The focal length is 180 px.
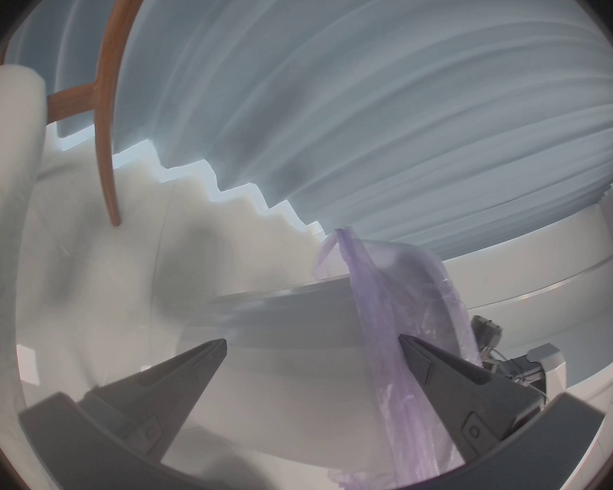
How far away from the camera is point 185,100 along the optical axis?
0.283m

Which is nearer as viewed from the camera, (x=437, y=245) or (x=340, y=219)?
(x=340, y=219)

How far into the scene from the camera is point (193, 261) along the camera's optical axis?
47.9 cm

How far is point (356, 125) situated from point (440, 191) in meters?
0.535

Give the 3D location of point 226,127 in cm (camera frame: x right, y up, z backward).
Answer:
(-22.6, 33.2, -44.0)

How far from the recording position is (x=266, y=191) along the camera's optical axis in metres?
0.692

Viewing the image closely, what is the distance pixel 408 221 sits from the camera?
3.077 ft

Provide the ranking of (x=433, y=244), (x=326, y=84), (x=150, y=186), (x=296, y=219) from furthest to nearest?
(x=433, y=244)
(x=296, y=219)
(x=150, y=186)
(x=326, y=84)

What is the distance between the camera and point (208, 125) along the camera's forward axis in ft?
1.267

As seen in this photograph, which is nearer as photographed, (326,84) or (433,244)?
(326,84)

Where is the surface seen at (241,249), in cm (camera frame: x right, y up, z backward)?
(-22.6, -1.4, -62.0)

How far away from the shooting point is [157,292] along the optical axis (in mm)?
378

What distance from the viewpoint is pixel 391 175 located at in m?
0.596

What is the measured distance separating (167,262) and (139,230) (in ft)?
0.384

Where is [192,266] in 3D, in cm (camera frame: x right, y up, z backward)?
(-32.7, -5.9, -47.2)

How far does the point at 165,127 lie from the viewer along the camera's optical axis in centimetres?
34.7

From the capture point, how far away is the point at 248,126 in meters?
0.419

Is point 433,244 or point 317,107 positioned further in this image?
point 433,244

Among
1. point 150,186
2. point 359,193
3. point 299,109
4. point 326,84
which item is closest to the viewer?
point 326,84

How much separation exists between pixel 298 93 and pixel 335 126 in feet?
0.573

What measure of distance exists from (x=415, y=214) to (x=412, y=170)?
393 mm

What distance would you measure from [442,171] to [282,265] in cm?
74.5

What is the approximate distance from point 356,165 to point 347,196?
129 millimetres
